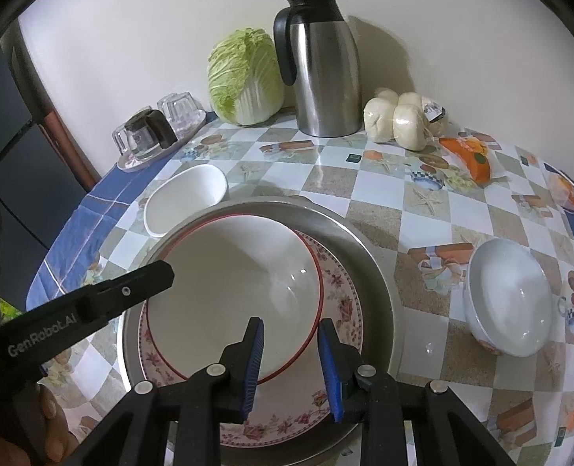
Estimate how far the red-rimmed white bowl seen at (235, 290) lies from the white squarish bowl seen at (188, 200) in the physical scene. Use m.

approx. 0.193m

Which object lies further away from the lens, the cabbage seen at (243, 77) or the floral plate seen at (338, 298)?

the cabbage

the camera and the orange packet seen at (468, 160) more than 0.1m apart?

yes

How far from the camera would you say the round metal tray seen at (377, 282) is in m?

approx. 0.167m

